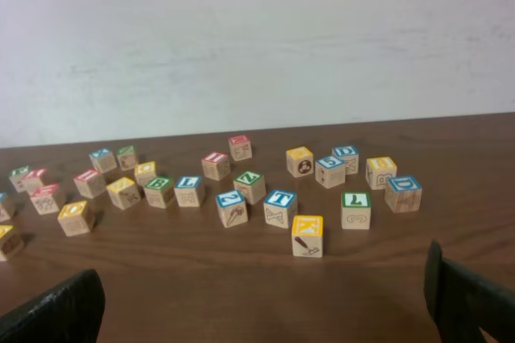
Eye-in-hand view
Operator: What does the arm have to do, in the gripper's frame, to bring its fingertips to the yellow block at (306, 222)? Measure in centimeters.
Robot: You'd move 4.9 cm right, 10.6 cm down and 20.5 cm forward.
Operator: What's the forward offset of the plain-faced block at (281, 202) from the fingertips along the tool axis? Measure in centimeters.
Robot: 24.4 cm forward.
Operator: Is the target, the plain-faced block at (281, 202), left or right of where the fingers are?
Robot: Right, judging by the image.
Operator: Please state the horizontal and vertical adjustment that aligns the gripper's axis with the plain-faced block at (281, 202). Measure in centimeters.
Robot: It's 2.6 cm right and 10.5 cm down.
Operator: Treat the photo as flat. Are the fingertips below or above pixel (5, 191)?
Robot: The fingertips appear below pixel (5, 191) in the photo.
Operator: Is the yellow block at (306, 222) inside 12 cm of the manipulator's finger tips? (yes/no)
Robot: no
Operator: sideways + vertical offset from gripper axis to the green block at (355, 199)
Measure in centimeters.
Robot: To center the green block at (355, 199) on the tool axis, the gripper moves 10.6 cm right and 9.6 cm down.
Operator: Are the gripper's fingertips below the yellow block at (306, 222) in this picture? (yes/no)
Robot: Yes.
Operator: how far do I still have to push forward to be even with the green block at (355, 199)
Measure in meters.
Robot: 0.236 m more.
